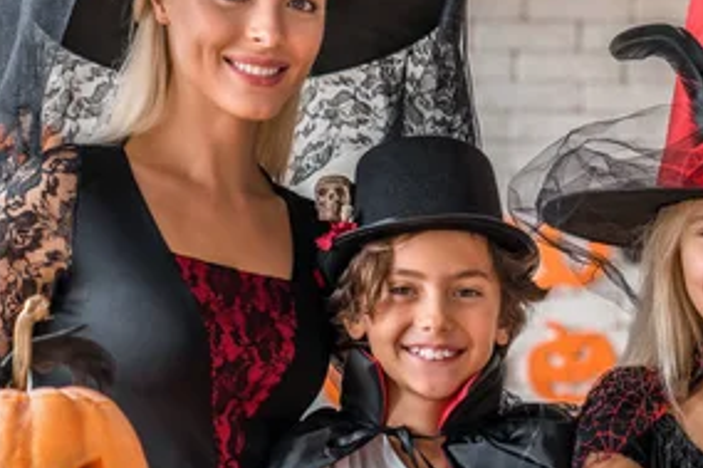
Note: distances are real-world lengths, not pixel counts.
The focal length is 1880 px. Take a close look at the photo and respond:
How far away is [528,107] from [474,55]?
0.19 metres

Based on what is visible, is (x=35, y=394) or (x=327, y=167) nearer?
(x=35, y=394)

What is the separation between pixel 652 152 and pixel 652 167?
0.03 meters

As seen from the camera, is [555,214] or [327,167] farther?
[327,167]

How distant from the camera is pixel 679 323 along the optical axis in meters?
2.12

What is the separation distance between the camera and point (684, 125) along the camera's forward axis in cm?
204

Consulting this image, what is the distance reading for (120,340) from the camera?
215 cm

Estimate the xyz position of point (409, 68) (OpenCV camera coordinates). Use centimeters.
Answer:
(8, -22, 244)

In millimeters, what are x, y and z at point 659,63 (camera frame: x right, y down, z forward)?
(784, -436, 4746)

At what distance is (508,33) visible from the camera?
4753 mm

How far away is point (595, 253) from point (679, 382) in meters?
0.21

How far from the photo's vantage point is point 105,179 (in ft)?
7.36

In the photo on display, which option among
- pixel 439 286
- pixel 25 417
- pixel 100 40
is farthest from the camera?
pixel 100 40

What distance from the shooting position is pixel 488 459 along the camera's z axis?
197 cm

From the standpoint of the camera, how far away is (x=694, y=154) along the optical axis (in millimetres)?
1997

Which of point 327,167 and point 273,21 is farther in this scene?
point 327,167

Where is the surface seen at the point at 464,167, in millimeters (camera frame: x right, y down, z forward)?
(123, -73, 2053)

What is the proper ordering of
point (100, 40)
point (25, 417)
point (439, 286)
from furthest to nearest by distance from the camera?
point (100, 40)
point (439, 286)
point (25, 417)

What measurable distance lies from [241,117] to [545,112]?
255cm

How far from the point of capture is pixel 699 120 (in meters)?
2.01

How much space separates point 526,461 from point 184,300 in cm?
46

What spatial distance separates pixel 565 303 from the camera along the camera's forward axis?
469cm

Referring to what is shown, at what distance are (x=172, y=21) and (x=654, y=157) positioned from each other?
0.61 m
